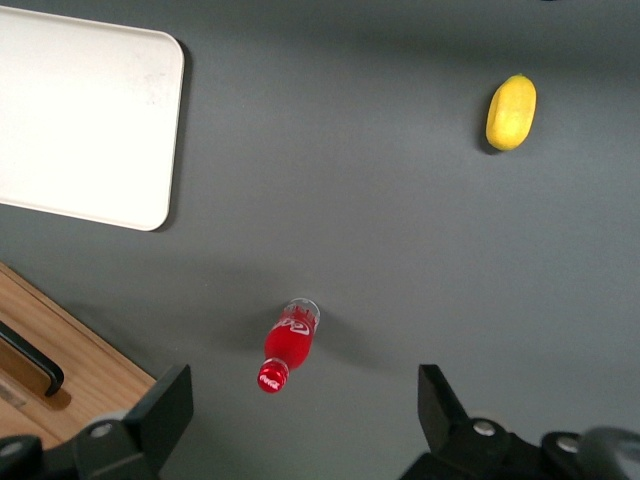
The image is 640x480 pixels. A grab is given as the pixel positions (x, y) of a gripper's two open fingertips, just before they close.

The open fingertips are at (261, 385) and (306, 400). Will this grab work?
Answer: No

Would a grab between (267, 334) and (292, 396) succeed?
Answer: Yes

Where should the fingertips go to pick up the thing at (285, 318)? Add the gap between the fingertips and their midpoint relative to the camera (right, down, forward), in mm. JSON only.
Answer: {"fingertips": [[257, 350], [302, 369]], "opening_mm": 50, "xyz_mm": [-47, 126, 405]}

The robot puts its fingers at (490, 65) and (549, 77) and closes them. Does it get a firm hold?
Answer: No

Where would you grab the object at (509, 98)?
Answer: [[481, 107], [533, 120]]

